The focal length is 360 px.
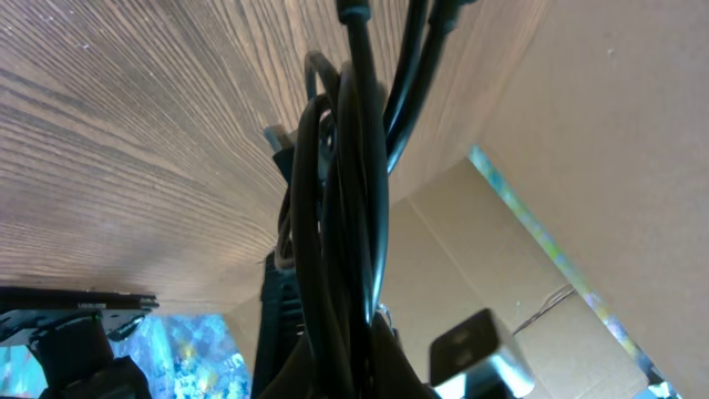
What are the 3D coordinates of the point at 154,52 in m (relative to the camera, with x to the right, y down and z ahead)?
(-0.135, -0.099, 0.239)

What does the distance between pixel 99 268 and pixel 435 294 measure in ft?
2.470

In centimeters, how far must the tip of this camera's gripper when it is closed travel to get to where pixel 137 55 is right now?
23.6

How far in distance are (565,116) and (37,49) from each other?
0.705 metres

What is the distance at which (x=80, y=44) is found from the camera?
209mm

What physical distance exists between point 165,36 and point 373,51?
0.684 feet

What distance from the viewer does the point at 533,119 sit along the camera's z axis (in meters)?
0.717

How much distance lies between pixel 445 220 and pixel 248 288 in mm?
549

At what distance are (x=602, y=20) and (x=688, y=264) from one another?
1.348 ft

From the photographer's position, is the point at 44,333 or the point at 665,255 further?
the point at 665,255

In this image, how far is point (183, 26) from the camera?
0.770 feet

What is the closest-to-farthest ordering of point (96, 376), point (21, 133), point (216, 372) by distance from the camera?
point (21, 133) → point (96, 376) → point (216, 372)

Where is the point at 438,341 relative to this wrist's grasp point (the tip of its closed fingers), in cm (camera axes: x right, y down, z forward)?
(4.7, 4.5, 10.4)

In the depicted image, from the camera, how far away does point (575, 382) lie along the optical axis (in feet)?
2.816

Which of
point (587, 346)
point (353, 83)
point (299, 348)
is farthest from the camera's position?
point (587, 346)

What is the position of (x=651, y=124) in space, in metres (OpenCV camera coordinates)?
(0.414, -0.105, 0.498)

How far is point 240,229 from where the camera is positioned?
558 millimetres

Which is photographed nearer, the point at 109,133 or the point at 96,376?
the point at 109,133

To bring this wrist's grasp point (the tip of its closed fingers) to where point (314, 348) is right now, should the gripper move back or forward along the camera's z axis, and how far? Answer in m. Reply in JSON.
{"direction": "back", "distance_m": 0.027}

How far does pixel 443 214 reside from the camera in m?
1.007

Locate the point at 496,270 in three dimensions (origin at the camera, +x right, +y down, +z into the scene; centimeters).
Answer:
(37.4, 18.7, 95.0)

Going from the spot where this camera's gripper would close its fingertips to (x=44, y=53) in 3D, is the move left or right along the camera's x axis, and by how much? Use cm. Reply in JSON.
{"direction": "left", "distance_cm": 17.5}

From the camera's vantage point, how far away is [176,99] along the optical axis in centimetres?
28.0

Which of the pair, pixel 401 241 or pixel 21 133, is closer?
pixel 21 133

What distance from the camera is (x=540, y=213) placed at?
89.8 centimetres

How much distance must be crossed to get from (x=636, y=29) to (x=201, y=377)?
113.9 cm

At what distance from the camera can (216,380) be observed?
94.0cm
